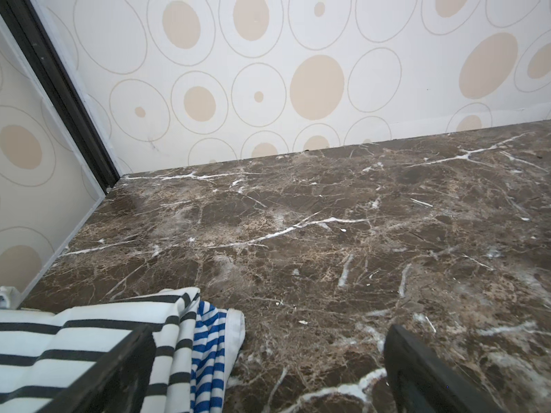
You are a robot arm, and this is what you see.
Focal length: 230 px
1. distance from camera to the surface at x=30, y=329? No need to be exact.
16 cm
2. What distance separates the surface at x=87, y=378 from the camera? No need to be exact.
7 cm
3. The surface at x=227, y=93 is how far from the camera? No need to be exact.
42 cm
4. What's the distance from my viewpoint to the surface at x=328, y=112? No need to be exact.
47 cm
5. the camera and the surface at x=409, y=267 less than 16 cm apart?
No
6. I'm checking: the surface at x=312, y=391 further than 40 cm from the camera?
No
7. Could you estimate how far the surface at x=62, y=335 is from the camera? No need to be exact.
15 cm
